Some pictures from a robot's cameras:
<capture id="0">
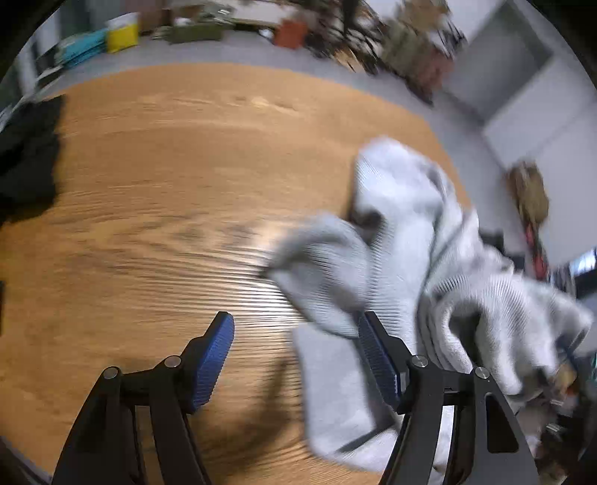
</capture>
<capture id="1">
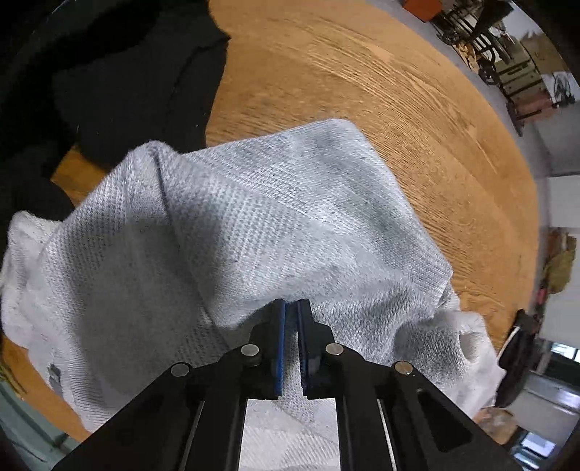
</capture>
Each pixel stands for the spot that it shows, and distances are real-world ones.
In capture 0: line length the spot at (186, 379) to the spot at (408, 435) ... 68 millimetres
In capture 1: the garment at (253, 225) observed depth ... 113 millimetres
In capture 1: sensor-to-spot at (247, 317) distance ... 114 millimetres
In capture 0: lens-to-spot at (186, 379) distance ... 61 millimetres
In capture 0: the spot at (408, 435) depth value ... 39 millimetres
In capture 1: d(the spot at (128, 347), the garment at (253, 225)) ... 110 millimetres
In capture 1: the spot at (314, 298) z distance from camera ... 123 millimetres
